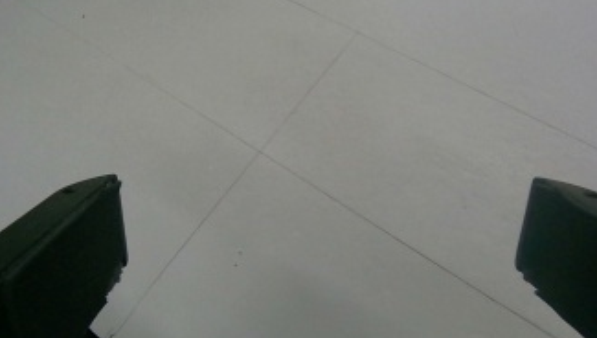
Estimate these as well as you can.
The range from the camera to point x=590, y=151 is 19.8 cm.
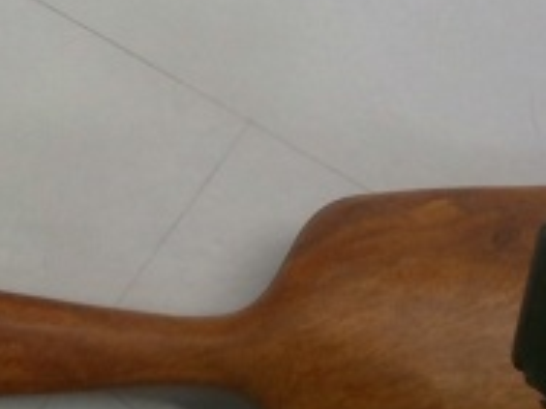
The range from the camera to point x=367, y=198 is 16.7 cm.
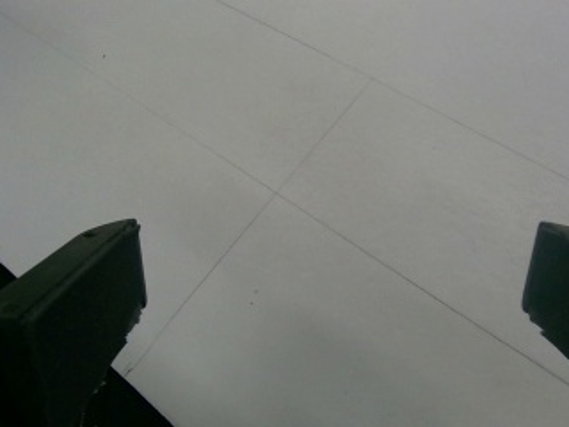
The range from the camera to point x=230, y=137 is 21.6 cm.
